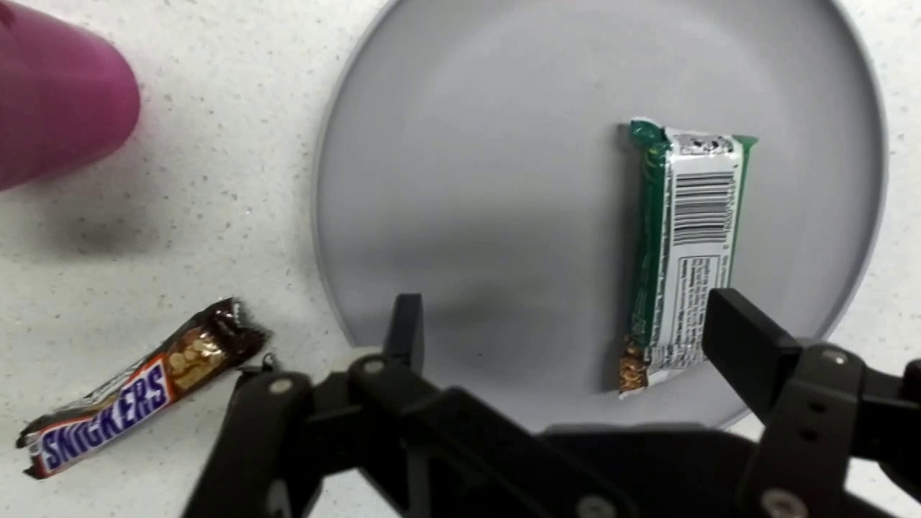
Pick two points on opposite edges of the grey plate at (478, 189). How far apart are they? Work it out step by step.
Actual span ≈ 26.5 cm
Edges: (315, 214), (879, 214)
Apparent span = 879 − 315 = 564 px
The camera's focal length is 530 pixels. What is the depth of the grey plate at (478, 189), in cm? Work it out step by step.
Distance = focal length × actual span / apparent span = 530 × 26.5 / 564 = 24.9 cm
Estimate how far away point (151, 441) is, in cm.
28.8
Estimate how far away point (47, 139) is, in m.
0.178
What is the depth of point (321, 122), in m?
0.227
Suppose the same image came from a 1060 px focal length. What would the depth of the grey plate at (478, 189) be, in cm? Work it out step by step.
Distance = focal length × actual span / apparent span = 1060 × 26.5 / 564 = 49.8 cm
